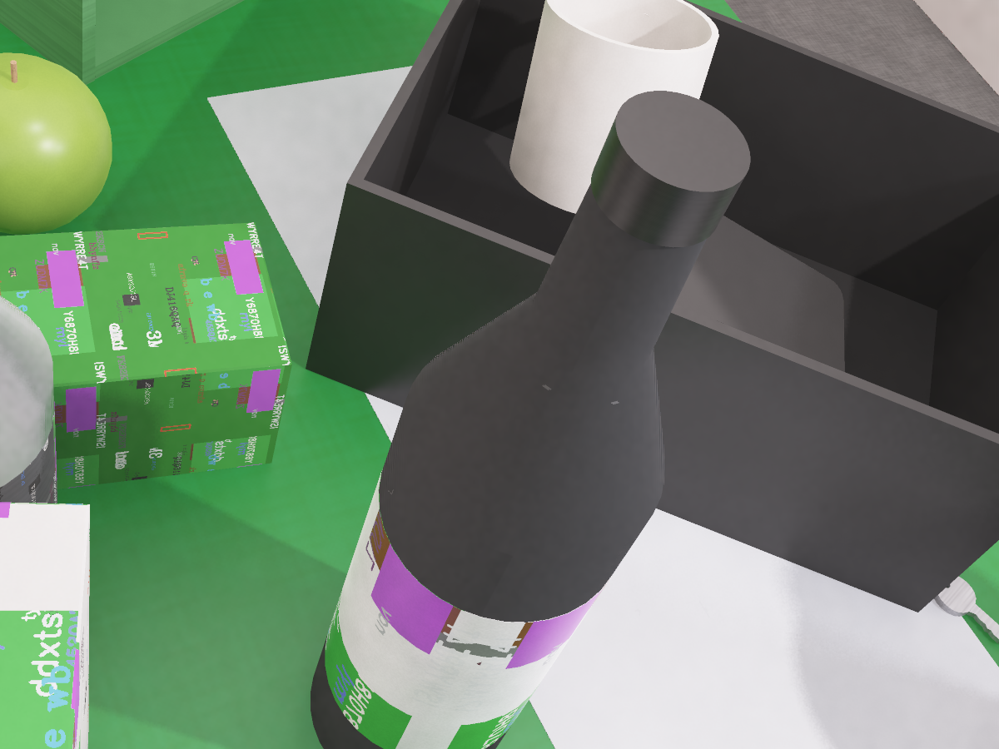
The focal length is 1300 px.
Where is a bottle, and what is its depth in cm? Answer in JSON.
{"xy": [526, 458], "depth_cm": 32.3}
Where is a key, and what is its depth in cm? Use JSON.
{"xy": [965, 604], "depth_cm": 59.5}
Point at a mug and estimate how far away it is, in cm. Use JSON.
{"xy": [599, 82], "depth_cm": 52.2}
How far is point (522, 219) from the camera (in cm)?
67.4
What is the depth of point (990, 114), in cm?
201.5
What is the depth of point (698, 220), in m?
0.27
